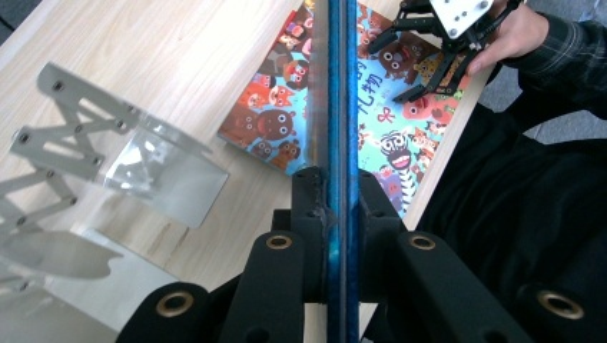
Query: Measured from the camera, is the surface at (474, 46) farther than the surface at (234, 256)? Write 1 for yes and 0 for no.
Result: 0
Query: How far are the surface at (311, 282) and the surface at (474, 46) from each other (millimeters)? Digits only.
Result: 326
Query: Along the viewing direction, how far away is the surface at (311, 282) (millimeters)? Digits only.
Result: 81
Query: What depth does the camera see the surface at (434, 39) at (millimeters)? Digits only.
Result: 474
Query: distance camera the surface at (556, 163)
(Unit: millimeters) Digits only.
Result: 441
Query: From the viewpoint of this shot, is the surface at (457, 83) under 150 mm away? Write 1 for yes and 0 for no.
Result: 0
